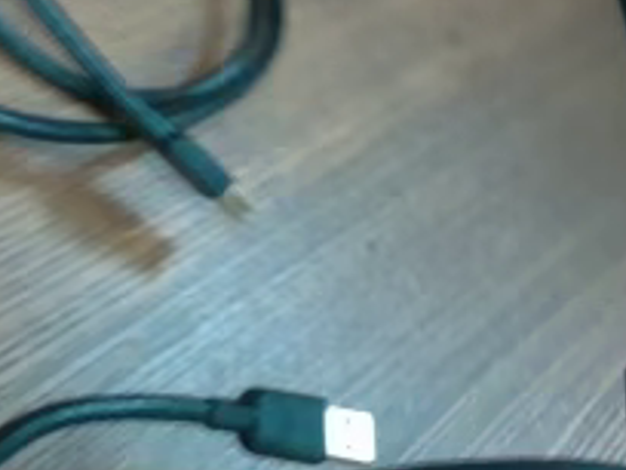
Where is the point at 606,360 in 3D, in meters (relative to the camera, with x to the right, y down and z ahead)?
(0.104, 0.047, 0.381)

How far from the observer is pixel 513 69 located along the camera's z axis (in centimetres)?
41.3

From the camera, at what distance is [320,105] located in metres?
0.334

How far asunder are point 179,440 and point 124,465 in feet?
0.060

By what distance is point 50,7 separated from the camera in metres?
0.273

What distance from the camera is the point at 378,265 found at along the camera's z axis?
323 millimetres

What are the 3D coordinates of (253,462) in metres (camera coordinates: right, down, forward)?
(-0.016, 0.060, 0.263)

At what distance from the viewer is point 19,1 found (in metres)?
0.272

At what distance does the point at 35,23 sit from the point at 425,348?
6.03 inches

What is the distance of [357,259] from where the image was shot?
31.7cm

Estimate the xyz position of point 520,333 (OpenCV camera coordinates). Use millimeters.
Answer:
(68, 34, 355)

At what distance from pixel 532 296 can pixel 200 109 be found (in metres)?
0.141

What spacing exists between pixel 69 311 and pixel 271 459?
69mm

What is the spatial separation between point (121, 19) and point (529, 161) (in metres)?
0.173

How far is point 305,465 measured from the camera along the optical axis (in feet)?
0.896

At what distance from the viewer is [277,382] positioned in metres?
0.279

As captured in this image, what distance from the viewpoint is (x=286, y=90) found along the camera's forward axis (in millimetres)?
326

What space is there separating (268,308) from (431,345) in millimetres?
64
